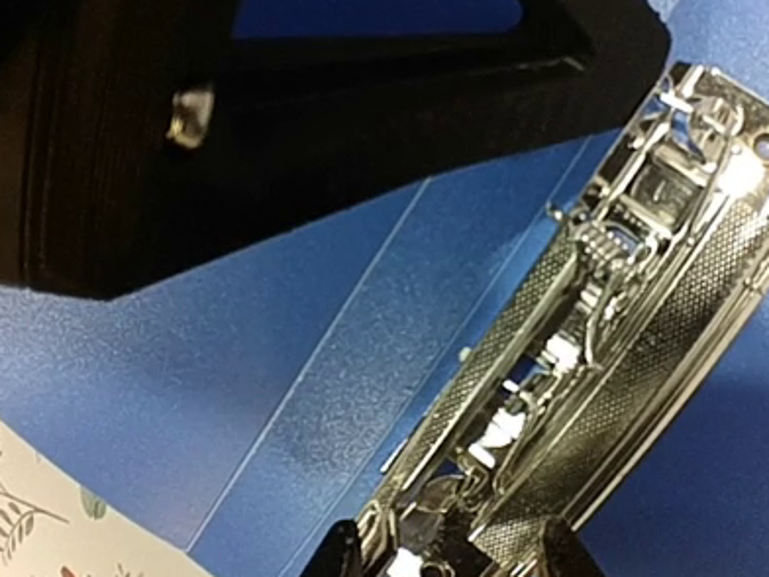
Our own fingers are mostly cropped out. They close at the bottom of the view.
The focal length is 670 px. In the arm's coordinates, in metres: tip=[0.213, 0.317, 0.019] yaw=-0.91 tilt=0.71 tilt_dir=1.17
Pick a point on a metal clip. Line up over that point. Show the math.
Metal clip: pixel (675, 240)
Spot straight below the gripper: (462, 537)
Gap right in the picture ≈ 0.034 m
Gap up in the picture ≈ 0.046 m
Picture right, in the arm's axes = (cos(yaw), sin(yaw)) = (cos(-0.91), sin(-0.91)) = (0.614, -0.790)
Picture up, in the arm's axes = (-sin(yaw), cos(yaw)) = (0.790, 0.614)
Move = gap right × picture right + gap up × picture up = 0.034 × (0.614, -0.790) + 0.046 × (0.790, 0.614) = (0.057, 0.001) m
New position = tip + move = (0.213, 0.317) + (0.057, 0.001) = (0.270, 0.318) m
Distance to move = √(0.057² + 0.001²) = 0.057 m
Lined up already (within 0.02 m)? 0.057 ≥ 0.02, so no
